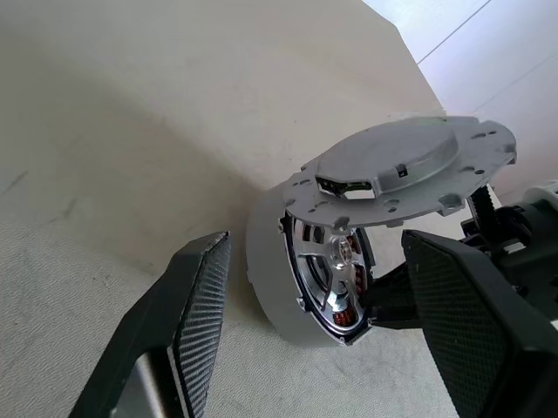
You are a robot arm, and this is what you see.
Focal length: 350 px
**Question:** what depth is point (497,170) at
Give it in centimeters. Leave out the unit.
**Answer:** 12.1

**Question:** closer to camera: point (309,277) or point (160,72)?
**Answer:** point (309,277)

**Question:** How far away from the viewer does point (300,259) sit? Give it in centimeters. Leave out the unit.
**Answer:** 17.1

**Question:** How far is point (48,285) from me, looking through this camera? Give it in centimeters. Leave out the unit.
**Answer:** 13.4

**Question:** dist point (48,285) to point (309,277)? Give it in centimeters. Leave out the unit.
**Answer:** 11.3

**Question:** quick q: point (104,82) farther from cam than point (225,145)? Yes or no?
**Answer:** no

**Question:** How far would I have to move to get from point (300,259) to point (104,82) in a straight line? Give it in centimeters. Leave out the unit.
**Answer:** 15.2

